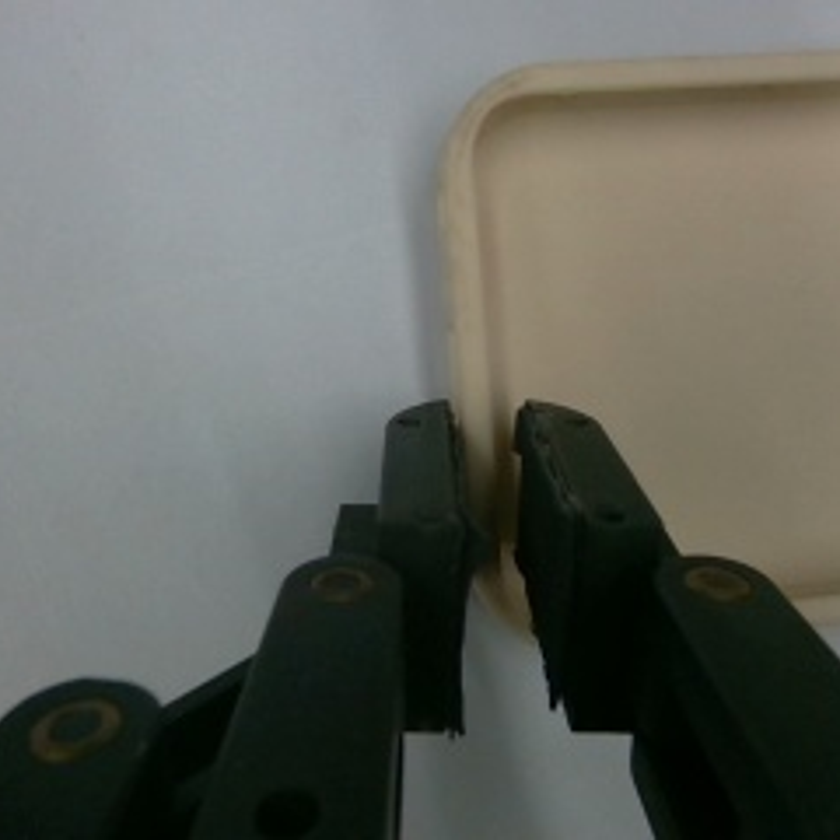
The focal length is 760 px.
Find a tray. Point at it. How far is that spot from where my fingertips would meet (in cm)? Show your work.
Where the fingertips would meet: at (482, 463), depth ≈ 11.2 cm
Tray: at (806, 257), depth ≈ 11.5 cm
Forward = object depth − fingertip depth = 11.5 − 11.2 = 0.3 cm
Right of the fingertips ≈ 5.0 cm
Down from the fingertips ≈ -3.1 cm
Total distance = √(forward² + right² + down²) = √(0.3² + 5.0² + (-3.1)²) = 5.9 cm
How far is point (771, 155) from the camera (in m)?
0.114
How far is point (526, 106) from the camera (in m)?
0.110
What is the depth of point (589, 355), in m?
0.114
